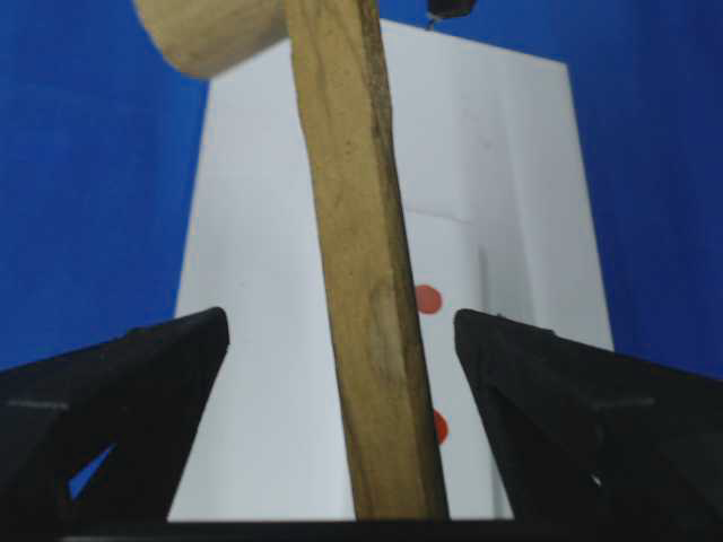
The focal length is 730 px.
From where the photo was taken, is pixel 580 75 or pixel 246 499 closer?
pixel 246 499

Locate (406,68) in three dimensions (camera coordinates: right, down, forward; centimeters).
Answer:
(2.8, -12.2, 41.9)

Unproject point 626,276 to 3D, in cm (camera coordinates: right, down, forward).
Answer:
(14.5, -0.3, 39.4)

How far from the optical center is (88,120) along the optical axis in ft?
1.160

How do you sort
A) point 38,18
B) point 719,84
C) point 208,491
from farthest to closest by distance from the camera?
point 719,84
point 38,18
point 208,491

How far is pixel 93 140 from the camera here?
1.145ft

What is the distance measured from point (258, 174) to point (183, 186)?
3.6cm

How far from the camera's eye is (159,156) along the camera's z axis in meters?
0.354

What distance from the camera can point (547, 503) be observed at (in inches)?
4.64

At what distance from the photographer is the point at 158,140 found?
0.358 m

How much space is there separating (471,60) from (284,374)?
0.762 feet

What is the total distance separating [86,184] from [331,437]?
16.1cm

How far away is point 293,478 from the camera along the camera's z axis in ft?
0.975

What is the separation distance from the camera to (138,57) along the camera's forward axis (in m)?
0.379

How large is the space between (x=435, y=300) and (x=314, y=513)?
4.19 inches

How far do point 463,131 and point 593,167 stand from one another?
0.269ft

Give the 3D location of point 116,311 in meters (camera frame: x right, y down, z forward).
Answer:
(-0.102, 0.013, 0.313)

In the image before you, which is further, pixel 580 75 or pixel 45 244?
pixel 580 75

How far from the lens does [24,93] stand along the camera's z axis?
35.1 cm

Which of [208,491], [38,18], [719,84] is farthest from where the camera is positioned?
[719,84]

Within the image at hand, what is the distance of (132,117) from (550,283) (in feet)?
0.736

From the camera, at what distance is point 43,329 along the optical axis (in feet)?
0.989

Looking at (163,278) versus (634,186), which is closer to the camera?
(163,278)
